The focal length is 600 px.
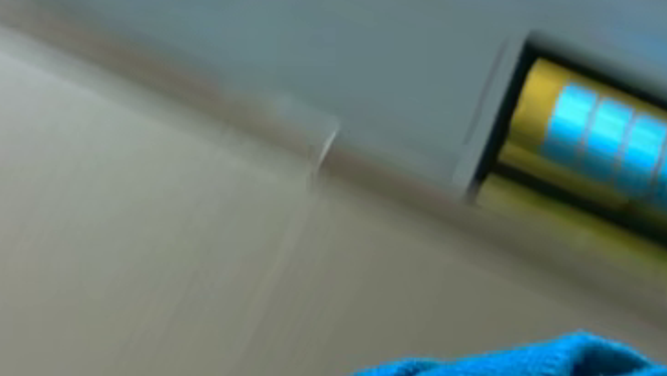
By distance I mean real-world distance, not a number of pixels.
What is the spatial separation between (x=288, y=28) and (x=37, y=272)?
185.3 centimetres

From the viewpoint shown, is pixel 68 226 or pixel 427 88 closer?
pixel 68 226

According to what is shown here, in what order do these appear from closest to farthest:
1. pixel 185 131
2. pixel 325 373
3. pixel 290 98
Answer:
pixel 325 373, pixel 185 131, pixel 290 98

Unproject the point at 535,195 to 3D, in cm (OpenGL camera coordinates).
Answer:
(73.1, -2.9, -214.8)

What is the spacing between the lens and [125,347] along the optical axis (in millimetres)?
372

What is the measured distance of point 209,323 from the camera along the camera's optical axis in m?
0.380

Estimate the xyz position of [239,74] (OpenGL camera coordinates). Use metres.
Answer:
(-0.322, 0.384, -2.078)

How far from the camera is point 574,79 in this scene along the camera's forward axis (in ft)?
7.535

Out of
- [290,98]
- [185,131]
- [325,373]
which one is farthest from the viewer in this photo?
[290,98]

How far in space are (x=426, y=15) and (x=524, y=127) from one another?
544 millimetres

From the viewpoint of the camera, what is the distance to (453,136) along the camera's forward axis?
2.065 metres

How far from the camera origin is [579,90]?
7.496 feet

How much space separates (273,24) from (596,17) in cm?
115.0

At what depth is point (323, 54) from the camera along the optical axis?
2.119 meters

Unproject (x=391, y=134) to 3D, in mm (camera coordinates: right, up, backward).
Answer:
(197, 178, -2056)

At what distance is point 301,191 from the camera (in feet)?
1.345

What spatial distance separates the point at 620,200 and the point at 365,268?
204.8 cm

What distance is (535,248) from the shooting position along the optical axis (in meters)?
0.411

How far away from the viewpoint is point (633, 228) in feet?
7.029

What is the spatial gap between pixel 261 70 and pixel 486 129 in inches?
31.59

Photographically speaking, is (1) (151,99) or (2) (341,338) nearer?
(2) (341,338)

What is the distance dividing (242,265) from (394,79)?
5.877ft

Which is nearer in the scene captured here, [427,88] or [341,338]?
[341,338]
